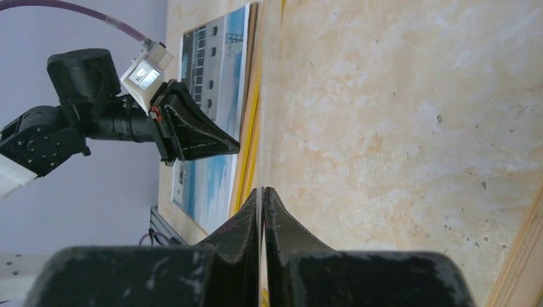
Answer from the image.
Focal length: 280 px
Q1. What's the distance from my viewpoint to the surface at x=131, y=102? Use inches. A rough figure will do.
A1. 14 inches.

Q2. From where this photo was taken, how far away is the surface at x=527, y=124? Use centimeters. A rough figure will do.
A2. 17 centimeters.

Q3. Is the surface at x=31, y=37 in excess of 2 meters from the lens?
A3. No.

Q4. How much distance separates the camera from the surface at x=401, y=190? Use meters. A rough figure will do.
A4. 0.23 meters.

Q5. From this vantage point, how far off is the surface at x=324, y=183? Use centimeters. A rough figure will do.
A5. 30 centimeters.

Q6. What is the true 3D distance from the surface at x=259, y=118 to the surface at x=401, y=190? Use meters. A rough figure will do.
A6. 0.22 meters.

